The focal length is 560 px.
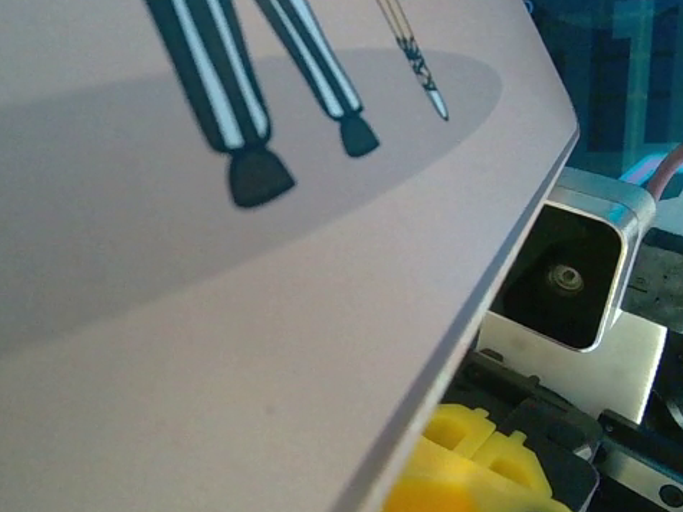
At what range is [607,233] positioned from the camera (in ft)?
0.447

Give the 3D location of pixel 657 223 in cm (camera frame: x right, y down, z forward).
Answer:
(8.2, -0.8, 14.8)

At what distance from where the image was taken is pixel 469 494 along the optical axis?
0.069 metres

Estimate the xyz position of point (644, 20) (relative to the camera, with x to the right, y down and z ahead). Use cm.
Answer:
(28.4, -22.0, 53.0)

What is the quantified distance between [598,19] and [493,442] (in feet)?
1.715

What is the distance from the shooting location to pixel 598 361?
0.166m

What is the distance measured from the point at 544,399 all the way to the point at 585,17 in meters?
0.498

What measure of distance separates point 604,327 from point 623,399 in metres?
0.034

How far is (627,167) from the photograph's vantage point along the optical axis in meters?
0.569

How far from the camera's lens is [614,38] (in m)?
0.541

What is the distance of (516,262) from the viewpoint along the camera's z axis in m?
0.158

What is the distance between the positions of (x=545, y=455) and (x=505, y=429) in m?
0.012

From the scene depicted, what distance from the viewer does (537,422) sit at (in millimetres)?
157

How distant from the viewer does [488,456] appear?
145 mm
